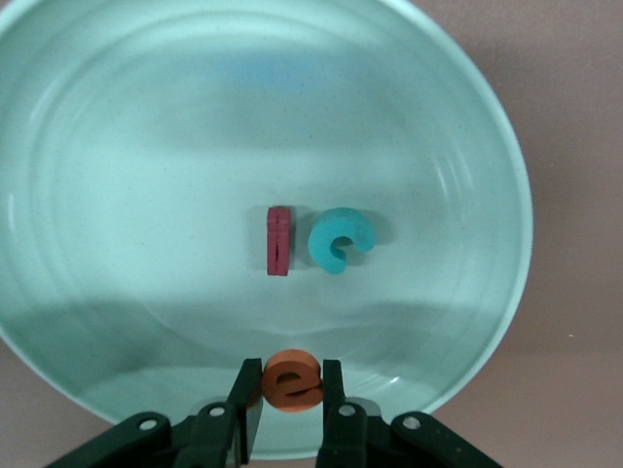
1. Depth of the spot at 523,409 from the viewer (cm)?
Looks like 19.8 cm.
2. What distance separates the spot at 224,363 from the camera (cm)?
It's roughly 17.2 cm from the lens.
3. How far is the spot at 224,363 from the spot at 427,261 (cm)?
That's roughly 10.1 cm.
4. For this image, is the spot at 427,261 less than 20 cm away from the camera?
yes
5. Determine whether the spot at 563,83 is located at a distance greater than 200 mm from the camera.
no
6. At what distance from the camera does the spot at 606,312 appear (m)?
Approximately 0.170 m.
